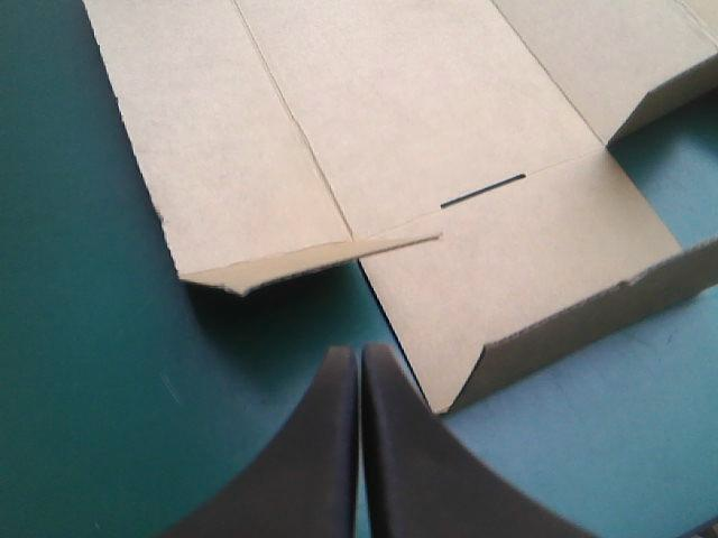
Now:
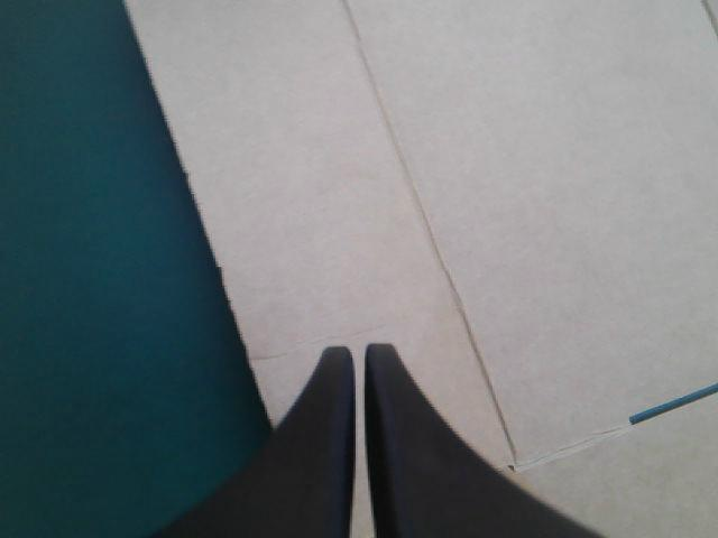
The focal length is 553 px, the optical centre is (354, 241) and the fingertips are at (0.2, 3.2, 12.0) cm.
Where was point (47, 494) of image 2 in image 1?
out of view
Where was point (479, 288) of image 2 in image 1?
[321, 131]
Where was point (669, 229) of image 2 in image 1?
[458, 90]
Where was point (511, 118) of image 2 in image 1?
[340, 33]
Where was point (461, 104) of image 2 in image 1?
[305, 27]
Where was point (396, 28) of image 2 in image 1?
out of view
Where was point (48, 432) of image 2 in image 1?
out of view
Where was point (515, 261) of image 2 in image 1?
[347, 114]
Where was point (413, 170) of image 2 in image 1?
[271, 63]
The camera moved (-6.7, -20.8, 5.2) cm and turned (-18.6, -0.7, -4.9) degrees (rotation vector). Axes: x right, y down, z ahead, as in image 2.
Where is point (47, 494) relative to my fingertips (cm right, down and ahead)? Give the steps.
In image 1: out of view, so can't triangulate
Depth ≈ 24.4 cm
Right of the camera ≈ -13.4 cm
Down from the camera ≈ 11.1 cm
Offset = (right, down, depth) − fingertips = (-13.4, 11.1, 24.4) − (0.2, 3.2, 12.0) = (-13.6, 7.9, 12.4) cm
Would the fingertips close on that exact spot? no
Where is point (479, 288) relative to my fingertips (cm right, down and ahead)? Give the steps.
In image 1: (321, 131)
Lens distortion: small
With the camera's turn undone = (321, 131) rotated by (18.6, 0.7, 4.9) degrees = (343, -79)
Parallax in y = -79 − 288 = -367 px
Pixels from centre = -79 − 241 = -320 px
Depth = (focal length × move down − pixels from centre × move ahead) ÷ parallax = (553 × (-20.8) − (-320) × 5.2) ÷ (-367) = (-11502.4 − (-1664)) ÷ (-367) = -9838.4 ÷ (-367) = 26.8 cm
Right of the camera = (x − centre x) × depth ÷ focal length = (479 − 354) × 26.8 ÷ 553 = 6.1 cm
Down from the camera = (y − centre y) × depth ÷ focal length = (288 − 241) × 26.8 ÷ 553 = 2.3 cm
Offset = (right, down, depth) − fingertips = (6.1, 2.3, 26.8) − (0.2, 3.2, 12.0) = (5.9, -0.9, 14.8) cm
Would the fingertips close on that exact spot? no
